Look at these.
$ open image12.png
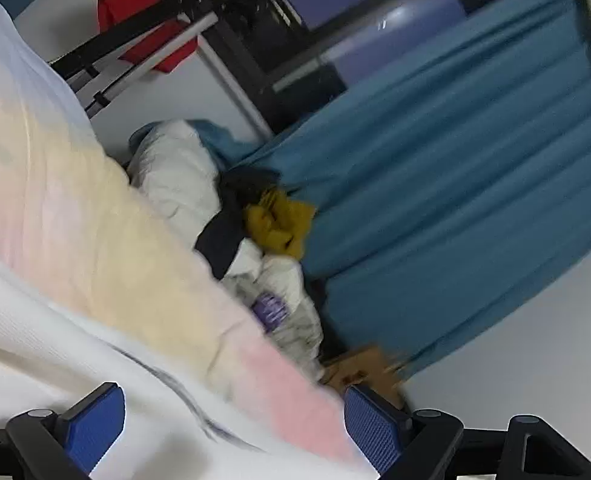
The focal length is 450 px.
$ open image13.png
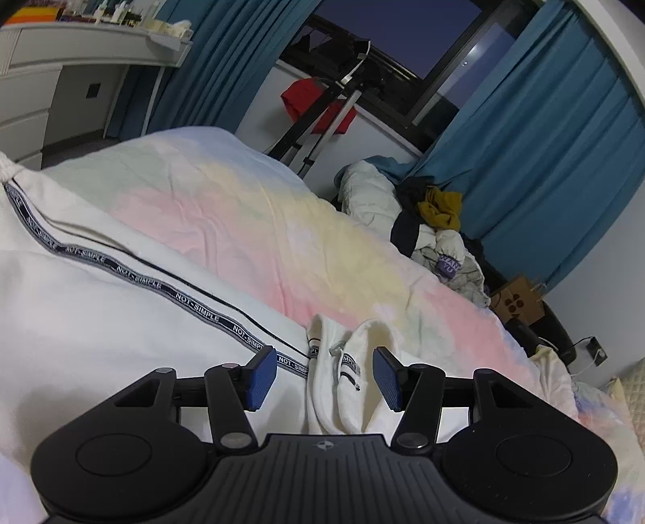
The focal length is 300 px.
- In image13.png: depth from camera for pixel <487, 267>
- Approximately 1.69 m.
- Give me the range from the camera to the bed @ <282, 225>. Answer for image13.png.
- Approximately 0.50 m.
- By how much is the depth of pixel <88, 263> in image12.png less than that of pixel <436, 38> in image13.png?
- 0.92 m.
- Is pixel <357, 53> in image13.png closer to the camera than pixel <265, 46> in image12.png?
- Yes.
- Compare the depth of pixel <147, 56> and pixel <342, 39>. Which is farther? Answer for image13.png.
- Pixel <342, 39>.
